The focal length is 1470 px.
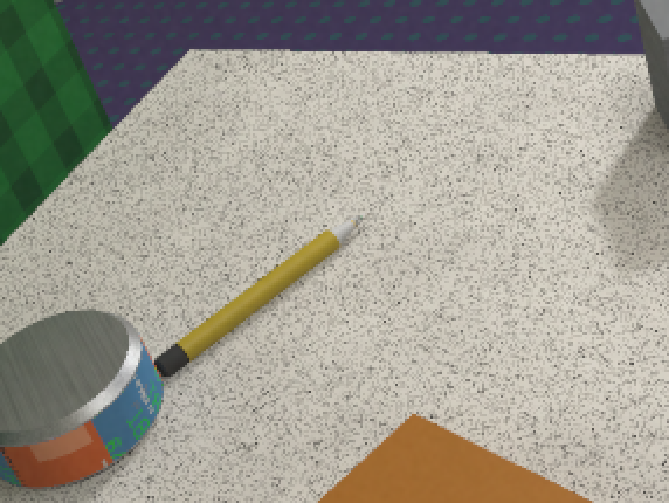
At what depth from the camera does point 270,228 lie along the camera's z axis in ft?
2.40

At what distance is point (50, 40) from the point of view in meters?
0.97

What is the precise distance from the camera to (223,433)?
619 millimetres

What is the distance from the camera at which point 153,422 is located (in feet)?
2.07

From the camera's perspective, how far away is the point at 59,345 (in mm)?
645
